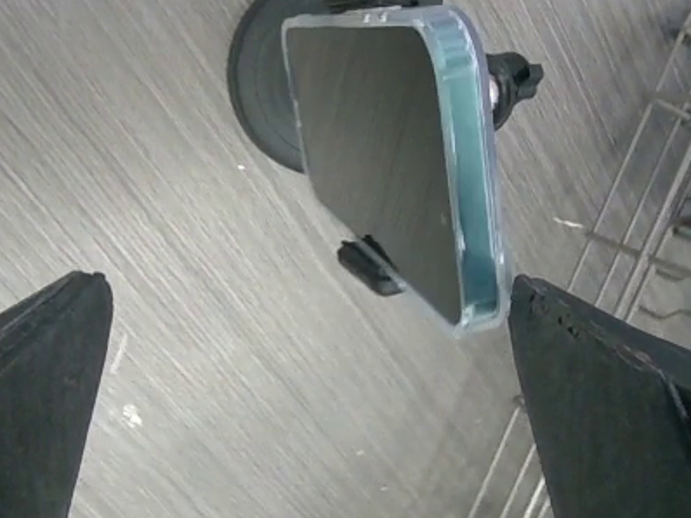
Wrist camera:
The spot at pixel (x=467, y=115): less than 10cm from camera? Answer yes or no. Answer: No.
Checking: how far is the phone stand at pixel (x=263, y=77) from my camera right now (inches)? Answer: 13.8in.
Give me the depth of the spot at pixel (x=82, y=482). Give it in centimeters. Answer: 39.7cm.
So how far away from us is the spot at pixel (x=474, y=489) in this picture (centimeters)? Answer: 49.0cm.
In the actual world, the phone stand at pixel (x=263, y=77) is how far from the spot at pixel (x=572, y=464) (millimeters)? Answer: 279mm.
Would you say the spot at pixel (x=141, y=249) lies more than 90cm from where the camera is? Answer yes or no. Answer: No.
